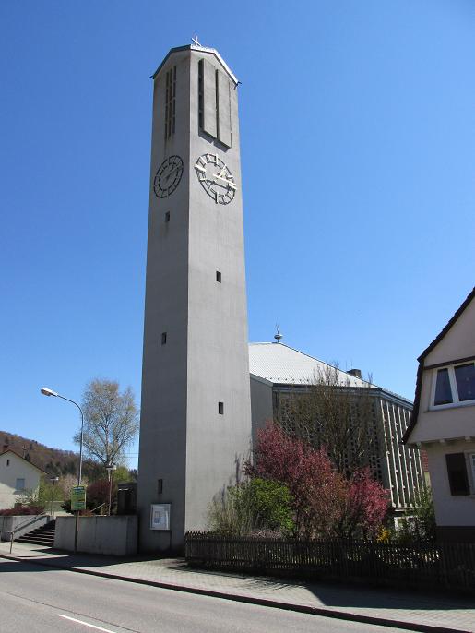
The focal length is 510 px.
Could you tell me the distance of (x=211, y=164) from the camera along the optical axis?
31641 millimetres

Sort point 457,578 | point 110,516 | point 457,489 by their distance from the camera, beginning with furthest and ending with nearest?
point 110,516 → point 457,489 → point 457,578

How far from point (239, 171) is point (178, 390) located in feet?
52.8

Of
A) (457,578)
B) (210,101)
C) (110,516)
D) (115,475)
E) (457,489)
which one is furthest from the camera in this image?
(115,475)

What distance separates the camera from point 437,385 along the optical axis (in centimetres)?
1817

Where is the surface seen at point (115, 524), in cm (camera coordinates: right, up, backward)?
(-577, -987, -2425)

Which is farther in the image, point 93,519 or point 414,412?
point 93,519

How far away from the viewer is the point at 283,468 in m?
22.6

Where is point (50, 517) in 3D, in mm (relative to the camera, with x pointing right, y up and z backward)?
(-12360, -13243, -33750)

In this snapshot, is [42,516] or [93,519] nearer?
[93,519]

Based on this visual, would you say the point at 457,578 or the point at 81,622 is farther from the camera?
the point at 457,578

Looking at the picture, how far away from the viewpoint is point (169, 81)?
34500 mm

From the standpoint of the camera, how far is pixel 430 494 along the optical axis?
22.2m

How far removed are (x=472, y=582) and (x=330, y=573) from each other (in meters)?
4.17

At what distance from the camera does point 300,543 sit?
51.8 feet

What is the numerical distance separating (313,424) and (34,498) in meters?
30.8

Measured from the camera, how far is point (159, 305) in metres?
28.5

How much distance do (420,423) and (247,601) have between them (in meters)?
8.74

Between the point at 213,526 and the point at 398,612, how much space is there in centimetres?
1350

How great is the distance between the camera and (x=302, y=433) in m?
31.5

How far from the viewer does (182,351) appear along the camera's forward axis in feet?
85.3

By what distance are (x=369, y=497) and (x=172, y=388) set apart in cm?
1159

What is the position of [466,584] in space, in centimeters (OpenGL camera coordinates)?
(544, -637, -1216)
